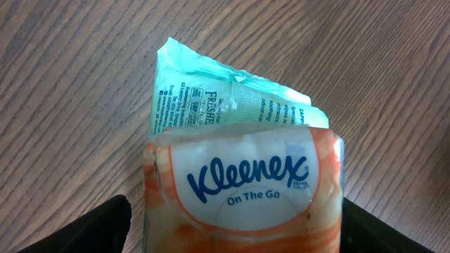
Tool tip moves 0.83 inches along its heading. Still short of the teal packet at (207, 93) afterwards? (Y/N)
Answer: N
The small white label at (247, 176) is how far from the camera? In inches, please. No need to be exact. Leave out the unit.
Answer: 2
Which horizontal and vertical shift centers the end effector on the teal packet at (207, 93)? In inches, please. No need to be exact. Leave out the unit. Use signs: + is right and down.
Answer: [0, -2]
